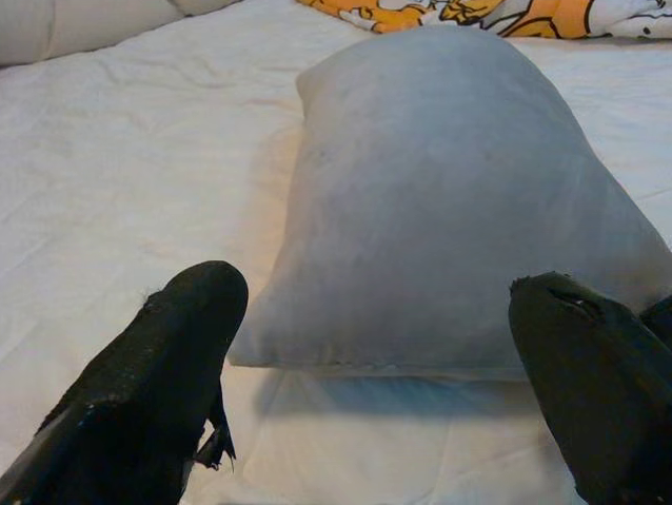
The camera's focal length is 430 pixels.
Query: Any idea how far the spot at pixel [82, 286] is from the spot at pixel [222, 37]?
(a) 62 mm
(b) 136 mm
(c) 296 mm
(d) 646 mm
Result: d
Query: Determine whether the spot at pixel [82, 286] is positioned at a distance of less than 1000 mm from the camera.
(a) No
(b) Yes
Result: b
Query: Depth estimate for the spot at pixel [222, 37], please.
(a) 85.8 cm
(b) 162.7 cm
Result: a
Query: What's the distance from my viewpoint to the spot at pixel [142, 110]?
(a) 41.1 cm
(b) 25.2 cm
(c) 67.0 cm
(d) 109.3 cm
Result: c
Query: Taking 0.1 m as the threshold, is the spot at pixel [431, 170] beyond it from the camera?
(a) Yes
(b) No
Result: a
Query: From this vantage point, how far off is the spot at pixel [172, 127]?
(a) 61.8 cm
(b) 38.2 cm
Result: a
